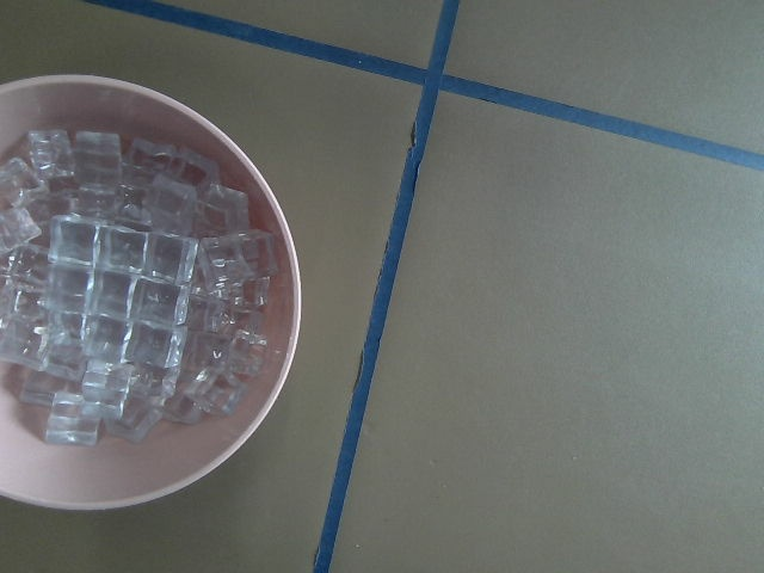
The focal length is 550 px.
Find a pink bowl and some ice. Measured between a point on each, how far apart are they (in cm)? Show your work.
Pink bowl: at (112, 474), depth: about 28.4 cm
Ice: at (51, 155), depth: about 29.1 cm
Gap in the image plane: about 17.0 cm
Depth gap = 29.1 - 28.4 = 0.7 cm
Distance = sqrt(gap in the image plane^2 + depth gap^2) = sqrt(17.0^2 + 0.7^2) = 17.0 cm
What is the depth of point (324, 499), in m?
0.366
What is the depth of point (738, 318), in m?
0.375
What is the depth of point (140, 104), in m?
0.263
